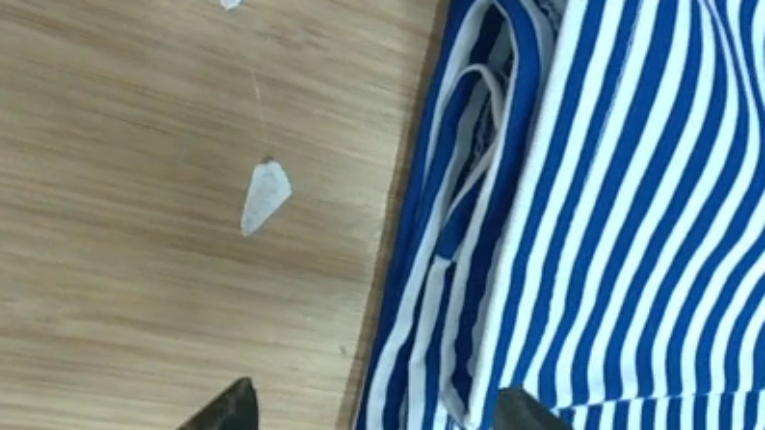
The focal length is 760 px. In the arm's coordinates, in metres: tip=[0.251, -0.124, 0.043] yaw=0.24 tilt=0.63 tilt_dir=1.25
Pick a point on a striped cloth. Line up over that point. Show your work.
Striped cloth: at (710, 195)
Spot straight below the gripper: (328, 341)
Gap right in the picture ≈ 0.093 m
Gap up in the picture ≈ 0.031 m
Picture right, in the arm's axes = (cos(yaw), sin(yaw)) = (cos(0.24), sin(0.24)) = (0.971, 0.238)
Picture up, in the arm's axes = (-sin(yaw), cos(yaw)) = (-0.238, 0.971)
Move = gap right × picture right + gap up × picture up = 0.093 × (0.971, 0.238) + 0.031 × (-0.238, 0.971) = (0.083, 0.052) m
Target = tip + move = (0.251, -0.124) + (0.083, 0.052) = (0.334, -0.072) m
Length of the move = √(0.083² + 0.052²) = 0.098 m
Lined up before moving (within 0.02 m)? 0.098 ≥ 0.02, so no
